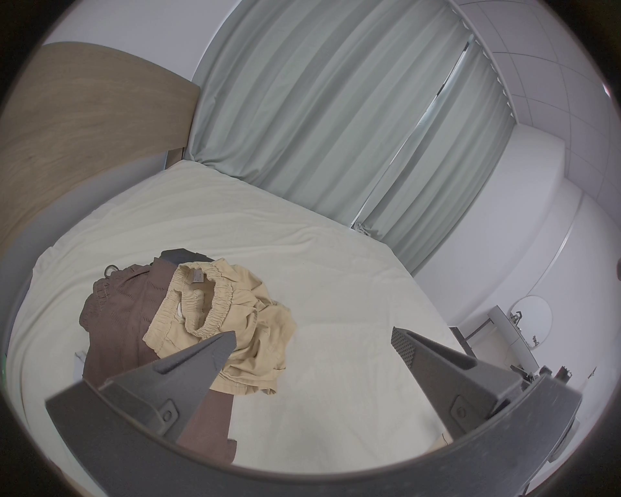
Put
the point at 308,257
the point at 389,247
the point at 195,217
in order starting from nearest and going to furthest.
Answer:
the point at 195,217 < the point at 308,257 < the point at 389,247

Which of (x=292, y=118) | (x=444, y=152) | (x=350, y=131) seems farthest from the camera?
(x=444, y=152)

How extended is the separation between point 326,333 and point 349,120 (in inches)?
48.79

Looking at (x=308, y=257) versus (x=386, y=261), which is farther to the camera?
(x=386, y=261)

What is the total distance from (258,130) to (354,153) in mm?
682

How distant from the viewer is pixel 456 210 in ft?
5.11

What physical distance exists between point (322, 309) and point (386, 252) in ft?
3.99

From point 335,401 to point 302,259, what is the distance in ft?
1.64

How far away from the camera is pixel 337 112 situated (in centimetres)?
91.1

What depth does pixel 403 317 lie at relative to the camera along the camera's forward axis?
2.379ft

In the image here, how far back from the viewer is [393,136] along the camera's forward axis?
105.4 cm

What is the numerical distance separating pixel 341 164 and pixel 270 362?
4.085ft

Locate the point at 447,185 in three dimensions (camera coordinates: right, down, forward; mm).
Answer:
(1426, -655, 1377)

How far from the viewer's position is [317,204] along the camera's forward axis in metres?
1.34

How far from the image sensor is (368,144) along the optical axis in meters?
1.07

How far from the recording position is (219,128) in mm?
833

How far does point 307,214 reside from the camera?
46.60 inches

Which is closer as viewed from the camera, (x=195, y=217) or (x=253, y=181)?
(x=195, y=217)

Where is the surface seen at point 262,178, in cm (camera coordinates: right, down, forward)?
(-34.3, -50.4, 112.0)

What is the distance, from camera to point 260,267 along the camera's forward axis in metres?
0.52

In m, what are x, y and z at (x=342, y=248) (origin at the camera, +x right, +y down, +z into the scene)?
(0.197, -0.005, 1.021)

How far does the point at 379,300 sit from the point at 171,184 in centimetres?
109.7

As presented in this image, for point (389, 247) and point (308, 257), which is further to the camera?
point (389, 247)
